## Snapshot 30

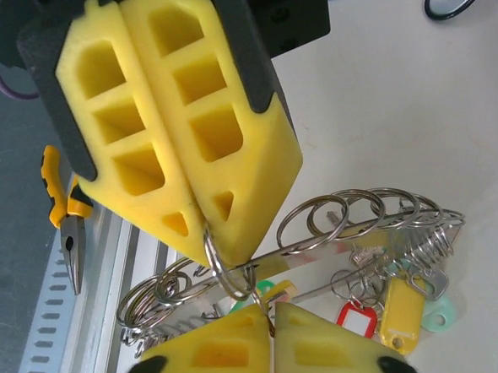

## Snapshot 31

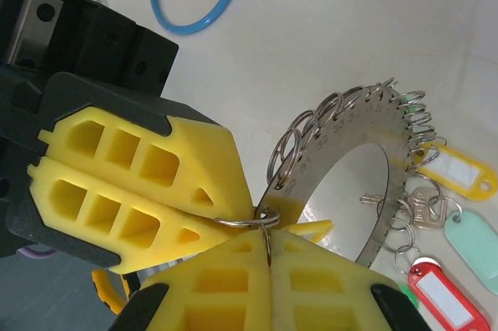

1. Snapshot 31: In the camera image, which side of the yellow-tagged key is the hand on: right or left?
left
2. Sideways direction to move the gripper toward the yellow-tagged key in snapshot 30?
right
